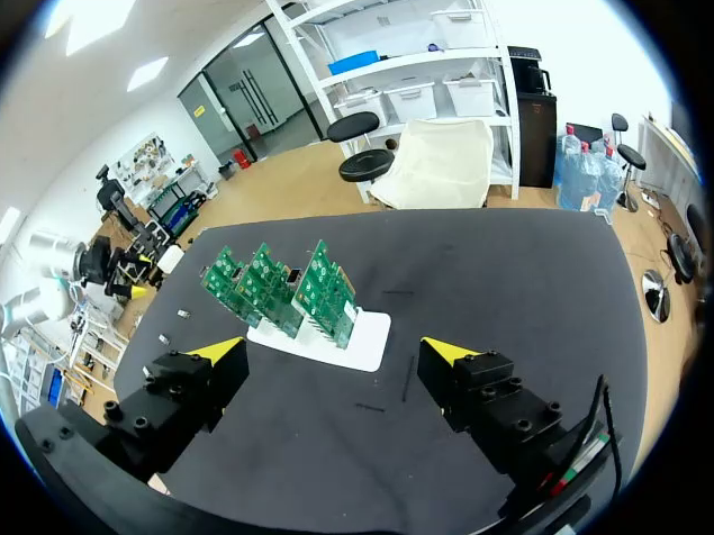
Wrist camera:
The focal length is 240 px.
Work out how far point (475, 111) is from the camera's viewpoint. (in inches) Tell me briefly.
In camera coordinates, point (475, 111) has a depth of 38.6 inches.
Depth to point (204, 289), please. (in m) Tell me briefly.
Point (204, 289) appears at a camera distance of 0.496 meters.
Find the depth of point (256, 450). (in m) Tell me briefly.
The z-distance from the camera to point (256, 450) is 0.225 meters.
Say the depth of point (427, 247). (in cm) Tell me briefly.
From where the picture was taken, point (427, 247) is about 36.1 centimeters away.
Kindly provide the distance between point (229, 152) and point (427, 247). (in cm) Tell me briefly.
The actual distance between point (229, 152) and point (427, 247) is close to 483.2 centimeters.
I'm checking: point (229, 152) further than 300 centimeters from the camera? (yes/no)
Yes.
